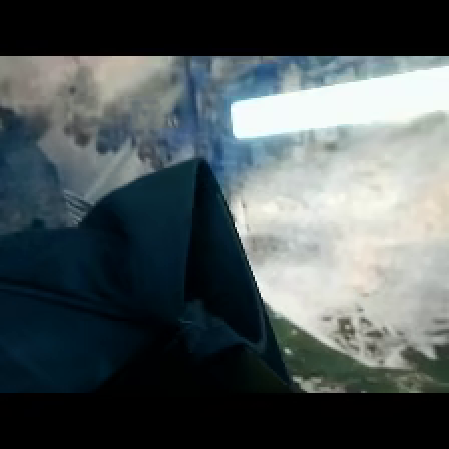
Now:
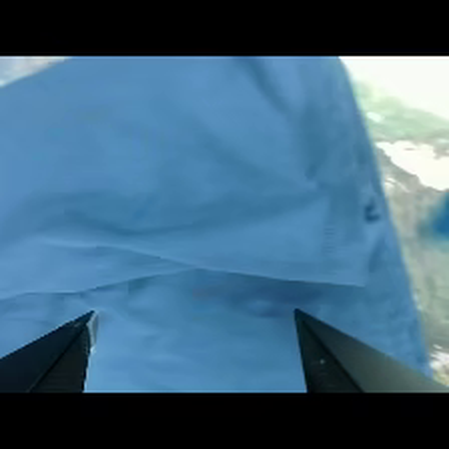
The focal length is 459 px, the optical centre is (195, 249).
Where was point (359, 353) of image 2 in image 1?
on the gripper
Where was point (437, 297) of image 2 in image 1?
out of view
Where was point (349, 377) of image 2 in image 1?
on the gripper
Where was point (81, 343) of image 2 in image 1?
on the gripper
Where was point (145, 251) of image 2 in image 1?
out of view
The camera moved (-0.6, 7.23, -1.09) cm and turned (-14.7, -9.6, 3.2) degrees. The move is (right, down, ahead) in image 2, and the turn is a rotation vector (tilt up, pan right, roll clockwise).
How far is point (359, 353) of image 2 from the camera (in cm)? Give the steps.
Match in image 1: it moves with the camera, so can't triangulate
Depth by eye ≈ 14.7 cm
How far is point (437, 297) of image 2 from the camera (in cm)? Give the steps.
Match in image 1: out of view, so can't triangulate
Depth by eye ≈ 31.7 cm
